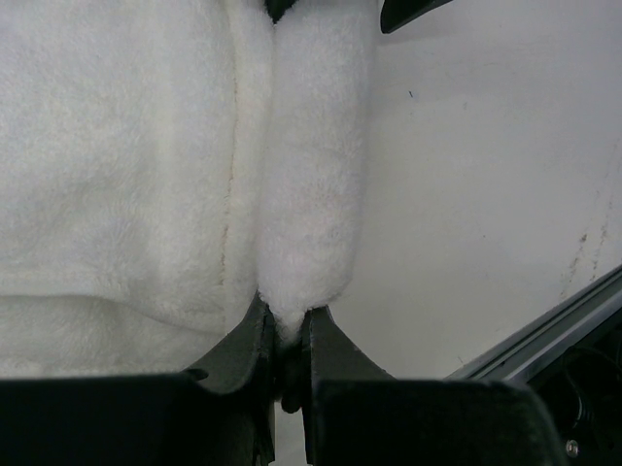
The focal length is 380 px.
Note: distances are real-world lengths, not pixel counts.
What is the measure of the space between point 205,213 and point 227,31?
102 millimetres

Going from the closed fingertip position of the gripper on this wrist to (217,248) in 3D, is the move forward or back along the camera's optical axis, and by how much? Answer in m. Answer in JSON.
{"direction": "forward", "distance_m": 0.031}

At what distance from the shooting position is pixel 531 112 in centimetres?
27.9

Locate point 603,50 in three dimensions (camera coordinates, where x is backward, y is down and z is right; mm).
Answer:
(-332, -164, 253)

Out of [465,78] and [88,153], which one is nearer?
[88,153]

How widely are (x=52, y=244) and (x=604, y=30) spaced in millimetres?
454

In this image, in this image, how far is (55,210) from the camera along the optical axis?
0.167 metres

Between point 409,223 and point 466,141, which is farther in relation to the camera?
point 466,141

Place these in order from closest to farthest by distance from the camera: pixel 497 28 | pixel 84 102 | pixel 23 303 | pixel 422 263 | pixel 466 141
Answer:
pixel 23 303, pixel 84 102, pixel 422 263, pixel 466 141, pixel 497 28

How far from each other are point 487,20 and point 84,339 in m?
0.328

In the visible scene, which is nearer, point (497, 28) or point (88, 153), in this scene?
point (88, 153)

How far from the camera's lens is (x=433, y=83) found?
9.71 inches

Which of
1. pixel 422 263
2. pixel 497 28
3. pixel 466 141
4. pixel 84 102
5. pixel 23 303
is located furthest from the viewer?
pixel 497 28

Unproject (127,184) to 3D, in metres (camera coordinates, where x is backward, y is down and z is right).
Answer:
(-0.178, -0.024, -0.090)

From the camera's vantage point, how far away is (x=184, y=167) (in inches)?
7.25

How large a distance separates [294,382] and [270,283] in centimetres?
3.6

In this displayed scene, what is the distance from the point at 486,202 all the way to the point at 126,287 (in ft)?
0.702

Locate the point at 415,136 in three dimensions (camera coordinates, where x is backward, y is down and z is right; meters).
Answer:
(-0.232, -0.061, 0.060)

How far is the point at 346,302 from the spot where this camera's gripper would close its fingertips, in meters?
0.053

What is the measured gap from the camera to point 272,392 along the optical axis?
10.7 cm

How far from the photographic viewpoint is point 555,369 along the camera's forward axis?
23.0cm

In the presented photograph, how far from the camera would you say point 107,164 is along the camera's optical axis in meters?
0.176

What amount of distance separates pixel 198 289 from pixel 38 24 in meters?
0.139

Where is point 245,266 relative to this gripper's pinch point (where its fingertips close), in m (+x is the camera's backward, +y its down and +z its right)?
(-0.029, -0.010, -0.025)

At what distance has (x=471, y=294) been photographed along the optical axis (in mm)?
226

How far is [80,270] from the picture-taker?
0.541 feet

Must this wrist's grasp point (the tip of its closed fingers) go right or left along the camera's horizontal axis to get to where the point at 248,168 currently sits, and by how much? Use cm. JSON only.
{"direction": "left", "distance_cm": 2.6}
